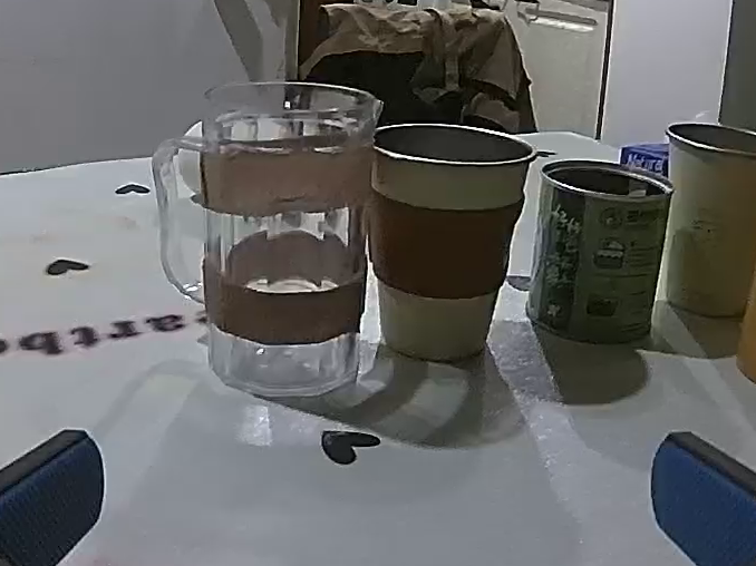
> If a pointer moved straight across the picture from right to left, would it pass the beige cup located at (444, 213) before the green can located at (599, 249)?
no
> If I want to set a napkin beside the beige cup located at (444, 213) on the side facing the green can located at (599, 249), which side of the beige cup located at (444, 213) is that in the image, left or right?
right
